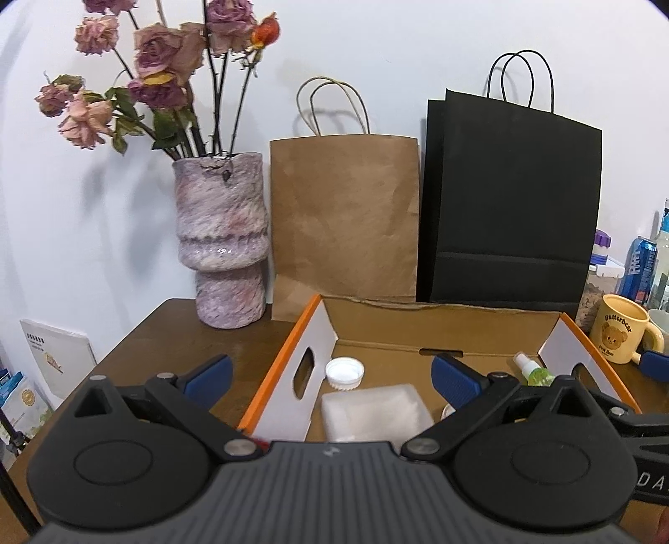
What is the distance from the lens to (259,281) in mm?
452

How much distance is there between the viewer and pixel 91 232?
0.52 meters

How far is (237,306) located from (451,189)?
1.056 feet

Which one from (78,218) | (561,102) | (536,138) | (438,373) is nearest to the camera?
(438,373)

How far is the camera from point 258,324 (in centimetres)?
44.9

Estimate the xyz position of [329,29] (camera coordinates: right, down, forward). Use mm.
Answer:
(-5, -383, 364)

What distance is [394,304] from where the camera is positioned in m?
0.37

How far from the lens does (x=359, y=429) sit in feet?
0.73

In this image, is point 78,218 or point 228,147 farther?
point 78,218

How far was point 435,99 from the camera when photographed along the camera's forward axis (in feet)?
1.29

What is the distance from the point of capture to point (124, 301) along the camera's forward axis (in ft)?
1.88

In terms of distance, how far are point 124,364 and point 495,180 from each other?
20.81 inches

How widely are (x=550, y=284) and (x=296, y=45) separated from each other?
51.7 cm

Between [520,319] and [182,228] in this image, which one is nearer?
[520,319]

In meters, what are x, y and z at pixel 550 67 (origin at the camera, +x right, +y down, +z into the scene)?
(0.374, -0.365, 0.340)

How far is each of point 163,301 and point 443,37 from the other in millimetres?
693

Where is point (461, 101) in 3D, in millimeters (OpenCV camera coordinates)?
(153, -212, 305)

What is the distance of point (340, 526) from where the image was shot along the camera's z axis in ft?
0.13

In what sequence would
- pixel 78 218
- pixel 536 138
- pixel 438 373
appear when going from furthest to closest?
pixel 78 218 > pixel 536 138 > pixel 438 373

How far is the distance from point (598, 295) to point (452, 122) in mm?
363

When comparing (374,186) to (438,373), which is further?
(374,186)

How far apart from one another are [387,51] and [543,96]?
27.2 cm

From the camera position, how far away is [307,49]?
1.246ft
